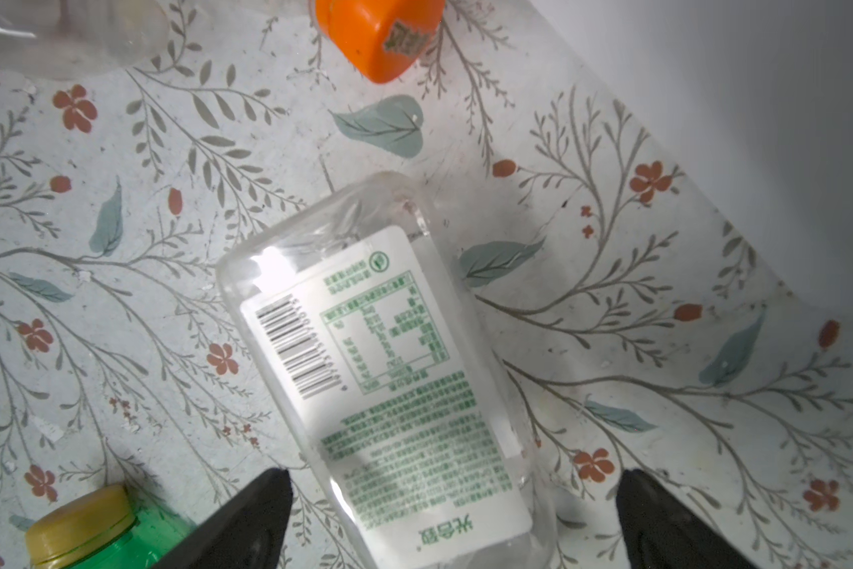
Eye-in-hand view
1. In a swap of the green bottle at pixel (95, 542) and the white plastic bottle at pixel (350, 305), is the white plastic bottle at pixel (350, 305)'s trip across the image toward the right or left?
Left
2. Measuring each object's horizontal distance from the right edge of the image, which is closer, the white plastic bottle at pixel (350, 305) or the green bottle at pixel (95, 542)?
The white plastic bottle
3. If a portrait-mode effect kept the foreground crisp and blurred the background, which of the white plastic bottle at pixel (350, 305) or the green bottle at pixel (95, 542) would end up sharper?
The white plastic bottle
